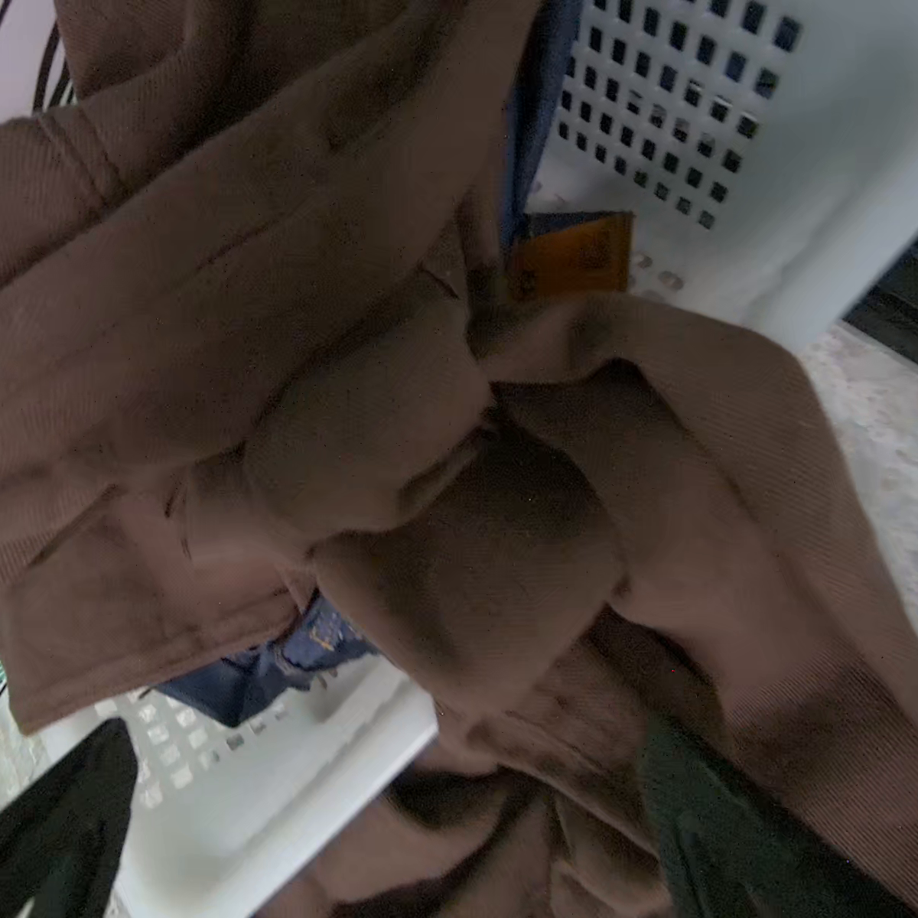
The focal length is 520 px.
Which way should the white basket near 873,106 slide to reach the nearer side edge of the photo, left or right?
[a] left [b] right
b
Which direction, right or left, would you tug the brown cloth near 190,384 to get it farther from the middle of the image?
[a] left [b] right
a
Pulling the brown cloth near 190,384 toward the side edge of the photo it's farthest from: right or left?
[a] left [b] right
b
